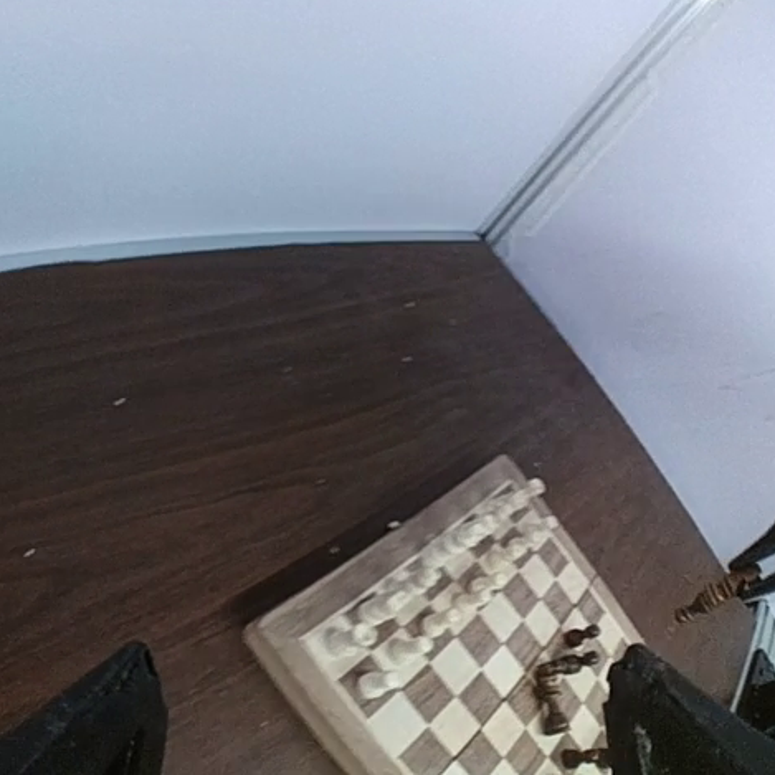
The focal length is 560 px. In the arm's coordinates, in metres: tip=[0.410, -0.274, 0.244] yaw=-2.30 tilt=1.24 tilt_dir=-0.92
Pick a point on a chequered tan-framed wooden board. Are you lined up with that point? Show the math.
Chequered tan-framed wooden board: pixel (460, 716)
Spot straight below the gripper: (169, 755)
Gap right in the picture ≈ 0.173 m
Gap up in the picture ≈ 0.043 m
Picture right, in the arm's axes = (cos(yaw), sin(yaw)) = (cos(-2.30), sin(-2.30)) = (-0.666, -0.746)
Picture up, in the arm's axes = (-sin(yaw), cos(yaw)) = (0.746, -0.666)
Move = gap right × picture right + gap up × picture up = 0.173 × (-0.666, -0.746) + 0.043 × (0.746, -0.666) = (-0.083, -0.158) m
Target = tip + move = (0.410, -0.274) + (-0.083, -0.158) = (0.327, -0.432) m
Length of the move = √((-0.083)² + (-0.158)²) = 0.178 m
Lined up (within 0.02 m)? 0.178 ≥ 0.02, so no
